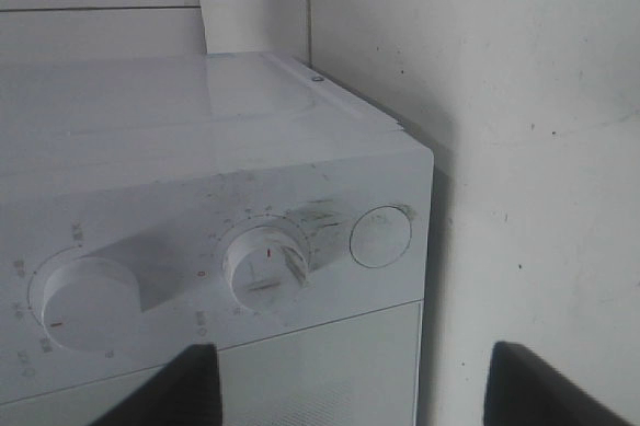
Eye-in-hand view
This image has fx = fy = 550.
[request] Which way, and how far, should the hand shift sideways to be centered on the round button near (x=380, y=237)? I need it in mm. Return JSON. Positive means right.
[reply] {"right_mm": 19}
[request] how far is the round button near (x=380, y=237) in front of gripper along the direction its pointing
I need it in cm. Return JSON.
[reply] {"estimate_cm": 16.5}
